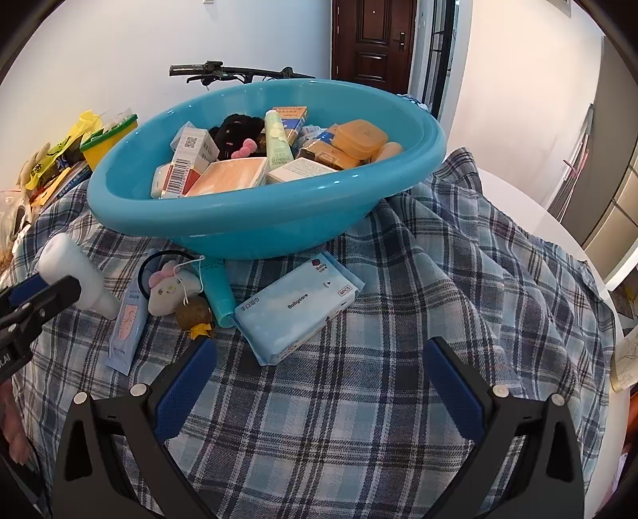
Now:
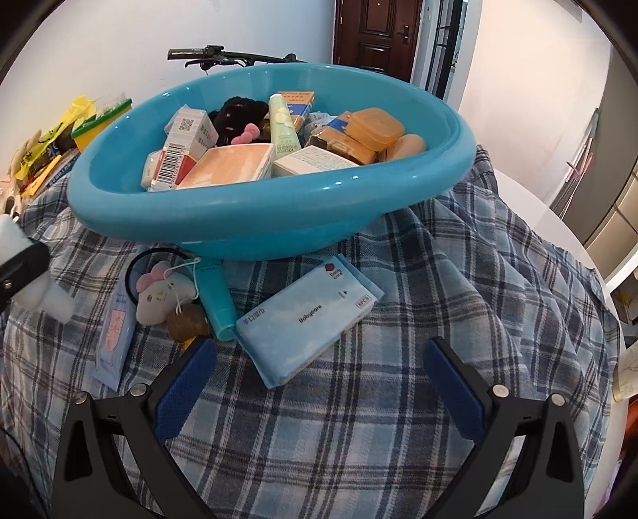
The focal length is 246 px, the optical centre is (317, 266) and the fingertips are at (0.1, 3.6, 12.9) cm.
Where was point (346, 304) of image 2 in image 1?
[329, 293]
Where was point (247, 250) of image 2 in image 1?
[246, 249]
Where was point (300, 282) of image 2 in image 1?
[290, 275]
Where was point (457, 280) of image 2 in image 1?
[432, 270]
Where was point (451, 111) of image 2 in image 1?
[431, 116]
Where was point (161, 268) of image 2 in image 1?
[171, 265]
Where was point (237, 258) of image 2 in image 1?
[237, 257]
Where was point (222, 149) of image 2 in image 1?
[223, 163]
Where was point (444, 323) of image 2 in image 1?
[421, 310]
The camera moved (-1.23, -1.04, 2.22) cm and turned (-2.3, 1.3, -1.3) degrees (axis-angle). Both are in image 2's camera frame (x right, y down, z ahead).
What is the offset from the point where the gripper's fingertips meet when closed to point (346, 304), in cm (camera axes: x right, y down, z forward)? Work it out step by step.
Match in image 1: (329, 293)
Lens distortion: small
Without the rotation = (329, 293) rotated by (2.3, -1.3, 1.3) degrees = (323, 283)
Parallax in x = 323 - 346 = -23 px
Pixels from centre = 323 - 317 = 6 px
Depth = (focal length * move right - pixels from centre * move ahead) / parallax = (246 * (-1.23) - 6 * 2.22) / (-23) = (-302.58 - 13.32) / (-23) = -315.9 / (-23) = 13.7 cm
Right of the camera = (x - centre x) * depth / focal length = (346 - 317) * 13.7 / 246 = 1.6 cm
Down from the camera = (y - centre y) * depth / focal length = (304 - 266) * 13.7 / 246 = 2.1 cm
From the fingertips = (right, down, depth) - fingertips = (1.6, 2.1, 13.7) - (0.1, 3.6, 12.9) = (1.5, -1.5, 0.8) cm
Would the fingertips close on that exact spot? maybe
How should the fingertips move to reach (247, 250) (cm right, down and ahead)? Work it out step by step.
Match in image 1: (246, 249)
Lens distortion: small
Without the rotation = (246, 249) rotated by (2.3, -1.3, 1.3) degrees = (240, 237)
Parallax in y = 237 - 250 = -13 px
Pixels from centre = 237 - 266 = -29 px
Depth = (focal length * move down - pixels from centre * move ahead) / parallax = (246 * (-1.04) - (-29) * 2.22) / (-13) = (-255.84 - (-64.38)) / (-13) = -191.46 / (-13) = 14.7 cm
Right of the camera = (x - centre x) * depth / focal length = (247 - 317) * 14.7 / 246 = -4.2 cm
Down from the camera = (y - centre y) * depth / focal length = (250 - 266) * 14.7 / 246 = -1.0 cm
From the fingertips = (right, down, depth) - fingertips = (-4.2, -1.0, 14.7) - (0.1, 3.6, 12.9) = (-4.3, -4.6, 1.8) cm
Would the fingertips close on that exact spot? no
